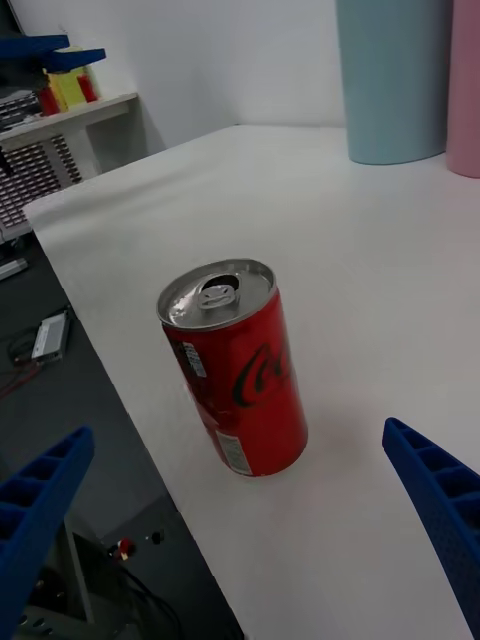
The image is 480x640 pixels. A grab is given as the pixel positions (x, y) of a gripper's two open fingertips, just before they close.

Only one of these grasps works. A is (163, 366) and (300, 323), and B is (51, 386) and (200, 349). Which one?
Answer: A

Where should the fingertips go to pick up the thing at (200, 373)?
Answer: [[154, 367], [307, 319]]

